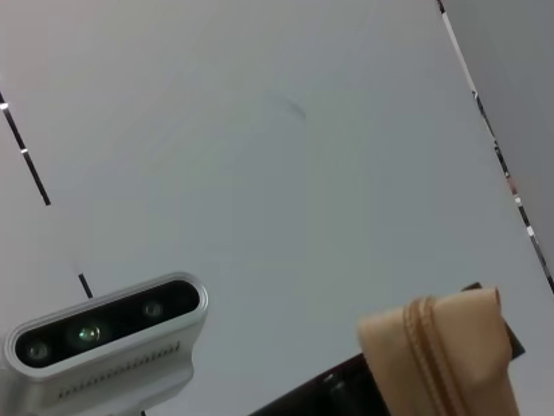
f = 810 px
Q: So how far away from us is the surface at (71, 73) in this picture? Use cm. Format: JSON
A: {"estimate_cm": 73.9}
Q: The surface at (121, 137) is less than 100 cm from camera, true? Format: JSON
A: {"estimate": true}
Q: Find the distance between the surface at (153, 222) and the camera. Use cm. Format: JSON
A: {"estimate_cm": 74.6}
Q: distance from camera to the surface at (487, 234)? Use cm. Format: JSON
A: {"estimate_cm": 80.4}
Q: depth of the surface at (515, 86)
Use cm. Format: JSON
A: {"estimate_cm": 75.9}
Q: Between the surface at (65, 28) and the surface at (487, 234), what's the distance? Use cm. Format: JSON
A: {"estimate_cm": 44.2}
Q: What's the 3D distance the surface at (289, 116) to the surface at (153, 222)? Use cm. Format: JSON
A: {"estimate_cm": 16.1}
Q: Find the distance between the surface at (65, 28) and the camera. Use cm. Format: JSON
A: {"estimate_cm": 73.9}
